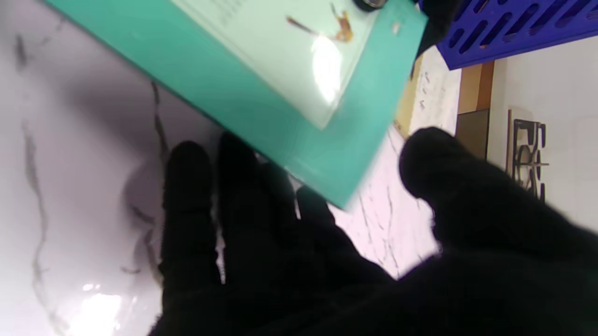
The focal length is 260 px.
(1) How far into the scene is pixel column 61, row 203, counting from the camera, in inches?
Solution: 4 inches
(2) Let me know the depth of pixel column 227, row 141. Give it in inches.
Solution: 5 inches
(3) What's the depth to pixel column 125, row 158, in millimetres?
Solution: 107 millimetres
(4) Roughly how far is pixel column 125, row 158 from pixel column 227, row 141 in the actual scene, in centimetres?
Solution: 5 centimetres
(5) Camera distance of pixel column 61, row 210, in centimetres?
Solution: 9 centimetres
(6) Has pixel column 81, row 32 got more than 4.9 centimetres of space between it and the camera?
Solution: yes
